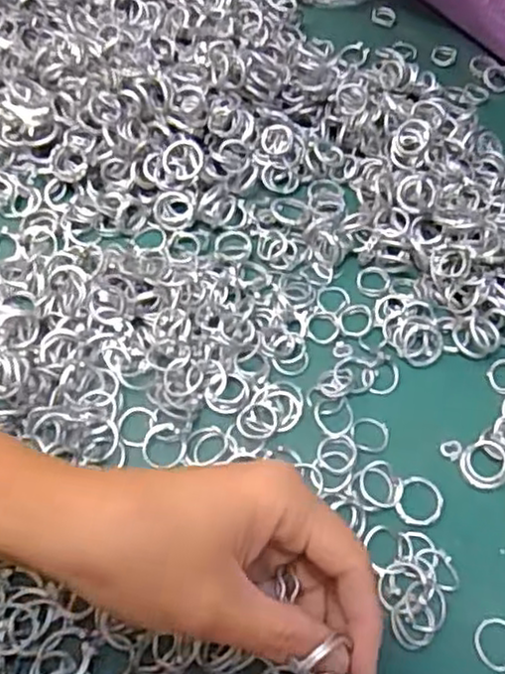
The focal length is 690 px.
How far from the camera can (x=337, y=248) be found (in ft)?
1.34

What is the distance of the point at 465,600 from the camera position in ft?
1.01

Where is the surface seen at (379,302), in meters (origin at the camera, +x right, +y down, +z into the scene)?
(0.075, -0.021, 0.397)

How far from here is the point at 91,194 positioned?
17.39 inches

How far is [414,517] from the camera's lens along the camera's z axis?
33.0 cm

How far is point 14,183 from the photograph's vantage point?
454mm

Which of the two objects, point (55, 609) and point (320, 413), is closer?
point (55, 609)

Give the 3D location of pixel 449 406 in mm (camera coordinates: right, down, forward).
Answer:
(107, 37, 364)

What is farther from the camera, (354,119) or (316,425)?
(354,119)

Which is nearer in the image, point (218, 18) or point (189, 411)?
point (189, 411)

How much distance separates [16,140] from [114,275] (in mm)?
145

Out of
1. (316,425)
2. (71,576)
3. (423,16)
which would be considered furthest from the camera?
(423,16)

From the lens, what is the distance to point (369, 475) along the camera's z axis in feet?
1.12

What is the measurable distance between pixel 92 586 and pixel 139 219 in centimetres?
25.6

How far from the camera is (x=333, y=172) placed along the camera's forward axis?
1.492 ft

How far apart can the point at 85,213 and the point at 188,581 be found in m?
0.28

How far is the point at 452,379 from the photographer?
37.3 centimetres

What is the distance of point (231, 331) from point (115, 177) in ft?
0.47

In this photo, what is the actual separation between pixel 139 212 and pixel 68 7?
0.591 feet

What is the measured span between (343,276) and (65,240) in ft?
0.55

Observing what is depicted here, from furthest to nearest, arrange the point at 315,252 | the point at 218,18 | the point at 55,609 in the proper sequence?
the point at 218,18, the point at 315,252, the point at 55,609

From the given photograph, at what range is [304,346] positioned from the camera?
0.38 m

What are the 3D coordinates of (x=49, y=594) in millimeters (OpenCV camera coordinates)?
(-83, 107, 315)
